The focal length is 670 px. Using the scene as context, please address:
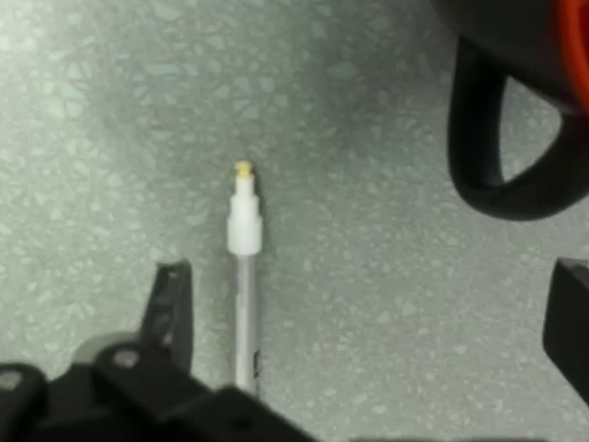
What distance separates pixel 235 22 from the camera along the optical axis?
0.186 metres

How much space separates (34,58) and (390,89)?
10.4 cm

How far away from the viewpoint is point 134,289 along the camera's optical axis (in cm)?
22.0

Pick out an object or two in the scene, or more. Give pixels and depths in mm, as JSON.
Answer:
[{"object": "pen", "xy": [245, 231], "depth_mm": 212}]

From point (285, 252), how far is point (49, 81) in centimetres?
9.3

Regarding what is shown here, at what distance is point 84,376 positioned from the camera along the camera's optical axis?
0.117m

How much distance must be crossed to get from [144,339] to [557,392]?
0.727 ft

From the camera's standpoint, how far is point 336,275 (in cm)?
23.6

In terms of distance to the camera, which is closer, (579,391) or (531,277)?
(579,391)

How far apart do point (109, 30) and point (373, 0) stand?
74 millimetres

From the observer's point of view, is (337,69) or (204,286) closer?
(337,69)

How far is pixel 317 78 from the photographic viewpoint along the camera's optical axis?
19.9 cm

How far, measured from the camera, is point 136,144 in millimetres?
196

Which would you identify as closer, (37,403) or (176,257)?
(37,403)

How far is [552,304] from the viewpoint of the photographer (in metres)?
0.166

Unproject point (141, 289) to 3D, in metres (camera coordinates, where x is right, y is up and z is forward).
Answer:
(-0.051, -0.023, 0.221)

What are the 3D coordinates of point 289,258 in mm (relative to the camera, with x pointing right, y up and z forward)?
(-2, -13, 228)

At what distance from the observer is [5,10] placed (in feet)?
0.555
